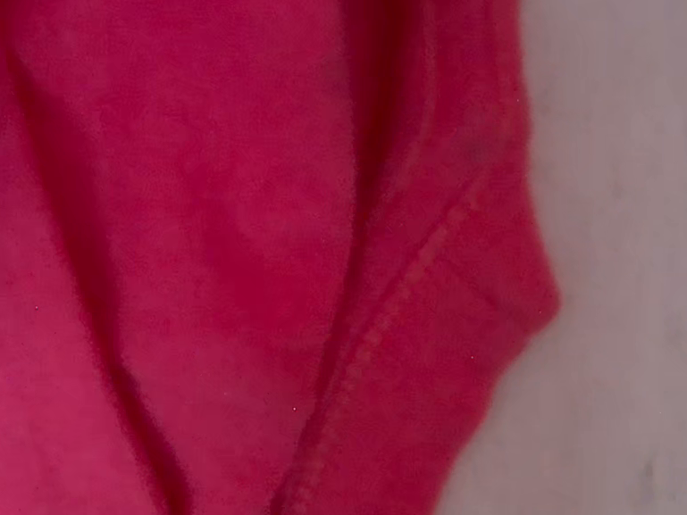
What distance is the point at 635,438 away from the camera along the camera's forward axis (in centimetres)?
7.9

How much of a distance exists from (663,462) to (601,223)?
1.27 inches

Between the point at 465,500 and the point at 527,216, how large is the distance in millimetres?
39

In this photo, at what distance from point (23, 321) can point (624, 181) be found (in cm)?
8.0

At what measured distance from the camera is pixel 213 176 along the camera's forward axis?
0.252 feet

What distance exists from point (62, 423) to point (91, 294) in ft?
0.06

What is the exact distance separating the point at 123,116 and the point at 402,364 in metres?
0.04

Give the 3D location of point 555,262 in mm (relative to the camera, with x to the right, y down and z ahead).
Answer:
(28, 1, 79)

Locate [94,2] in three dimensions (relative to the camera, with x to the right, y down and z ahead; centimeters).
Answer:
(-2.9, -2.8, 7.7)

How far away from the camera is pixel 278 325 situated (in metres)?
0.08

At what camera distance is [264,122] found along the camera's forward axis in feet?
0.25

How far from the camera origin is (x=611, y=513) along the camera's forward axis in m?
0.08

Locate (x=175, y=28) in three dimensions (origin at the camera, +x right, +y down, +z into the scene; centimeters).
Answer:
(-2.0, -2.5, 7.6)

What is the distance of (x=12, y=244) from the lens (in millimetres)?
79

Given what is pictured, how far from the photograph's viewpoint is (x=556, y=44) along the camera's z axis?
0.254 ft

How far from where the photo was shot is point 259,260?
7.7 centimetres

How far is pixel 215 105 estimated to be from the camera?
3.00 inches
